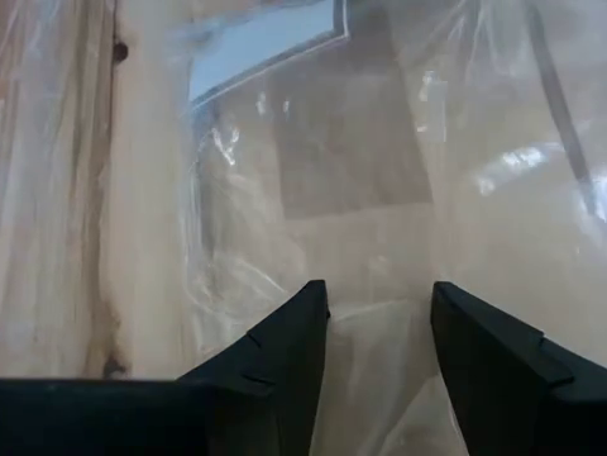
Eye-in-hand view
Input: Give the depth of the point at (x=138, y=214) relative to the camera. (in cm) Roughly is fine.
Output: It's 12 centimetres away.
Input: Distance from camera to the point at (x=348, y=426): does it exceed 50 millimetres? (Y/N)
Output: Y.
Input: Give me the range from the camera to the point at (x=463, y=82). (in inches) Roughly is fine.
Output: Its depth is about 5 inches.
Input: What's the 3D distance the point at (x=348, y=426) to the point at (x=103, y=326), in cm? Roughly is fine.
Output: That's roughly 7 centimetres.
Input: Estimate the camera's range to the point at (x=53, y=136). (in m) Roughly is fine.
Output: That's 0.13 metres.
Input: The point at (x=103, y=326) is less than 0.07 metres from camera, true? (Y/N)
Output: N.
